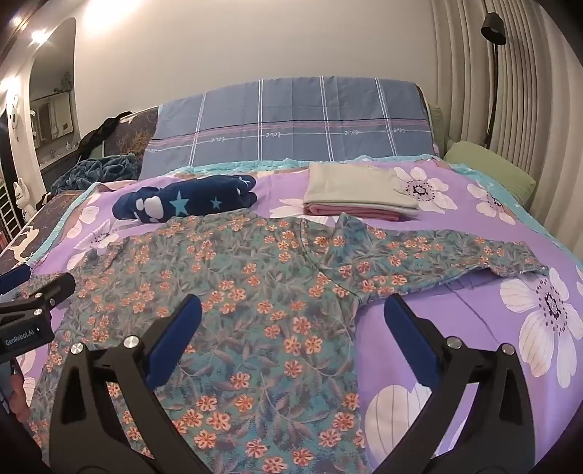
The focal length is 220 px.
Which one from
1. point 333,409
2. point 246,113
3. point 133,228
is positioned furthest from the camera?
point 246,113

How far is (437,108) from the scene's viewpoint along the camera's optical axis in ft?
3.288

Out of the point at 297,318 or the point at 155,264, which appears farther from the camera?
the point at 155,264

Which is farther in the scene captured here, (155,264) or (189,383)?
(155,264)

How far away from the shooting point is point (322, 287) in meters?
0.253

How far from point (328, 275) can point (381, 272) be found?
0.065m

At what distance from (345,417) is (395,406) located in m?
0.045

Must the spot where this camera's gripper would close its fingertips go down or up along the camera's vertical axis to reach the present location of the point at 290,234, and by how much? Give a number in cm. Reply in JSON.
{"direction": "up", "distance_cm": 3.1}

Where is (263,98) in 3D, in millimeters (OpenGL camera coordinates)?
(-148, 645, -947)

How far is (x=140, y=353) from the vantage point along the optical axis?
2.26 inches

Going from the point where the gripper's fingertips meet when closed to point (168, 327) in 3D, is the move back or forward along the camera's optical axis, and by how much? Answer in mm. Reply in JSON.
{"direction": "back", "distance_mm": 54}

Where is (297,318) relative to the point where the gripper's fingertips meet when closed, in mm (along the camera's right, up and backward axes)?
(3, -55, -95)

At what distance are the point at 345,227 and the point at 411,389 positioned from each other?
0.737 ft

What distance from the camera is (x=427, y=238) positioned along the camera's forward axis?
30.9 centimetres

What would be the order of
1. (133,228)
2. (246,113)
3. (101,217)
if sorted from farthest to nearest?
(246,113) → (101,217) → (133,228)

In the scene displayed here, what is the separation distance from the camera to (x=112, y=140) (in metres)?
0.968

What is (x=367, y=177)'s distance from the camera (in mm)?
512

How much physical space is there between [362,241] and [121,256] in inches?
16.97

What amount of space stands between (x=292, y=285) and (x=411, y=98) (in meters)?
1.225

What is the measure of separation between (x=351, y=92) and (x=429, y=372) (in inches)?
47.32

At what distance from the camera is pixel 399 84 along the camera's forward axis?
945 mm

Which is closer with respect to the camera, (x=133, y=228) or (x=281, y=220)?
(x=281, y=220)

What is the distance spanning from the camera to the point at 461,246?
11.10 inches

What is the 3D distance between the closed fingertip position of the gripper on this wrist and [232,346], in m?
0.122

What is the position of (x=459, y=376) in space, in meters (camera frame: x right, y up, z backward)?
(0.053, -0.046, -0.045)

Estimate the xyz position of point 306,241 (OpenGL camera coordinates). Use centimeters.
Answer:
(1.9, -1.4, -32.1)

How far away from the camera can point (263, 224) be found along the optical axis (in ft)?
1.219
